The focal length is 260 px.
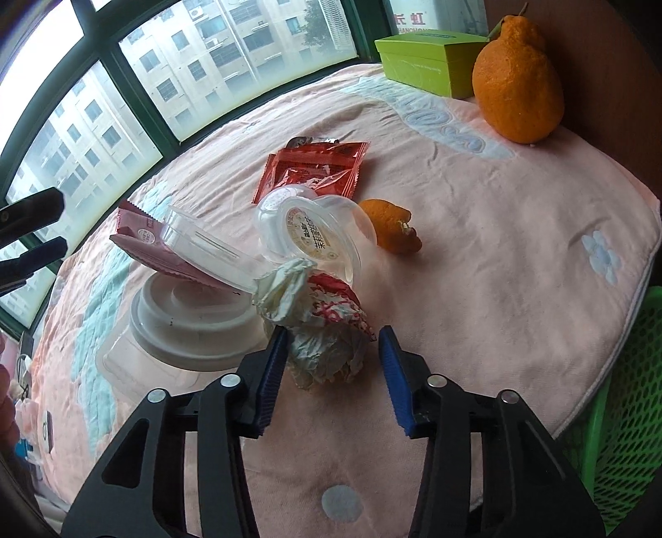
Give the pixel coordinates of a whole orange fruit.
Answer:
[517, 79]

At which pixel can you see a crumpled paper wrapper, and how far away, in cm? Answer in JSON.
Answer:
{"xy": [327, 331], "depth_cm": 10.6}

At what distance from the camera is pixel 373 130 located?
27.1 cm

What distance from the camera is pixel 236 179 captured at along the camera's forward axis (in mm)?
297

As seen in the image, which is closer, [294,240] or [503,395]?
[503,395]

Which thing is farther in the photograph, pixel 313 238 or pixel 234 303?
pixel 313 238

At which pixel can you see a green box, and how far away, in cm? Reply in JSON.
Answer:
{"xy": [426, 58], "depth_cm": 25.2}

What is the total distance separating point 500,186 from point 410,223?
0.088m

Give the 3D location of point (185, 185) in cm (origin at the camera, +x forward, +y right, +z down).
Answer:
(36.4, -24.9, -13.8)

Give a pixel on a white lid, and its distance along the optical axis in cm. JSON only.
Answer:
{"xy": [190, 319], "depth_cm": 11.1}

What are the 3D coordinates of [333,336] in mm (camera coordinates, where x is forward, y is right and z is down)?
(106, 0, 29)

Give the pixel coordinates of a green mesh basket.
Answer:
(625,397)

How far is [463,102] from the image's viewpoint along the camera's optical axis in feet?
0.802

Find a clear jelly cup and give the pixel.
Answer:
[315, 236]

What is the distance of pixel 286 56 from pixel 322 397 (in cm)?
72.5

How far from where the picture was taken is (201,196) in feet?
1.025

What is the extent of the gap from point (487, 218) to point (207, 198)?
312 millimetres

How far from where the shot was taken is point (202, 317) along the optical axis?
4.54 inches

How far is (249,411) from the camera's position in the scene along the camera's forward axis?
6.7cm

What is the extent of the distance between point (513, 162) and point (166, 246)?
0.911ft

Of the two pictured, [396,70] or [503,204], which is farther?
[396,70]

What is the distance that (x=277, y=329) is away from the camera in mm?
108

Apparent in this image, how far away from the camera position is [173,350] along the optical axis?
101 mm
